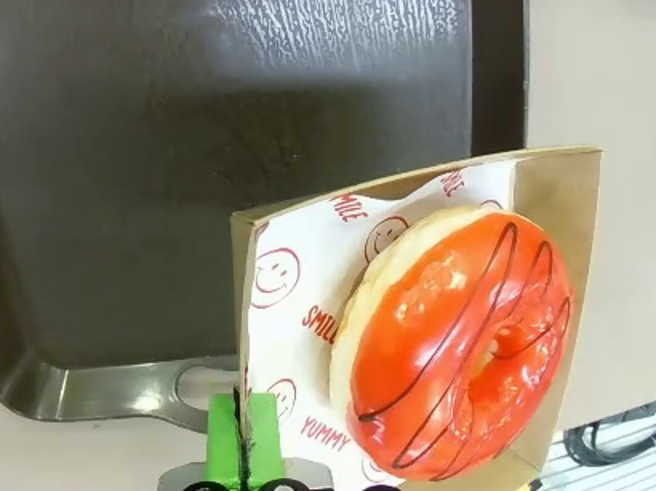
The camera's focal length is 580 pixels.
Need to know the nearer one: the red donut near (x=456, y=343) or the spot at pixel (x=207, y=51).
the red donut near (x=456, y=343)
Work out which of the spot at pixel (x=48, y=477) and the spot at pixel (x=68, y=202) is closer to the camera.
the spot at pixel (x=68, y=202)
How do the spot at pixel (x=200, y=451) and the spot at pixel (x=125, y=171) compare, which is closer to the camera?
the spot at pixel (x=125, y=171)
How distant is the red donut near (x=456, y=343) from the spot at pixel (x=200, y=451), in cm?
24.0cm
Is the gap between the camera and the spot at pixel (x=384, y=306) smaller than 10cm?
no
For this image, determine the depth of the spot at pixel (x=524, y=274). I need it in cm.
16.7cm
